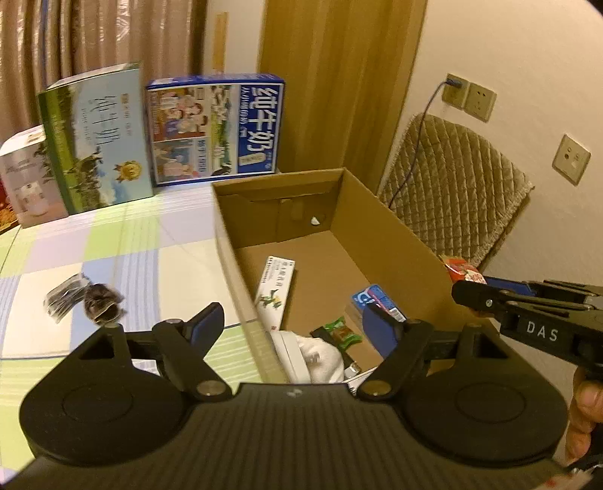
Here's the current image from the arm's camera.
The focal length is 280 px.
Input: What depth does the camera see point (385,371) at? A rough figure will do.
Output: 7 cm.
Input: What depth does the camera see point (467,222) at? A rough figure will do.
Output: 63 cm.
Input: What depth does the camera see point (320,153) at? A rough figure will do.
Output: 80 cm.
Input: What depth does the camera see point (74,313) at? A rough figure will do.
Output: 31 cm.
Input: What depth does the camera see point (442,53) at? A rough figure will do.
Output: 61 cm.
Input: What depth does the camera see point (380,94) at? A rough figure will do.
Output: 75 cm.
